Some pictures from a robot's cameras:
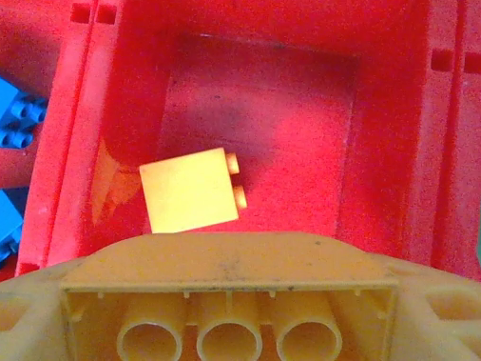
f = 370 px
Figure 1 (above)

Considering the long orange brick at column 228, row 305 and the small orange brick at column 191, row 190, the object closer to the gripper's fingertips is the long orange brick.
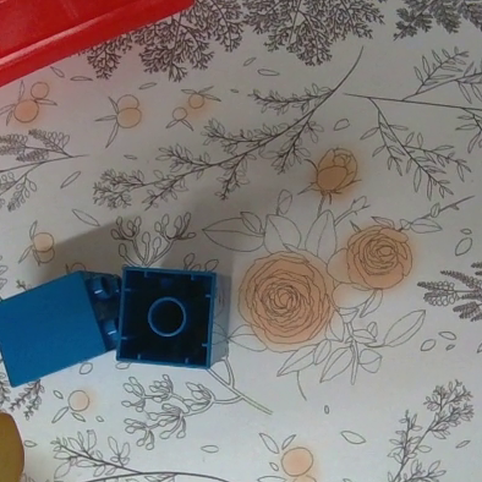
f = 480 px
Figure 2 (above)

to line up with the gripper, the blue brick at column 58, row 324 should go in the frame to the right.
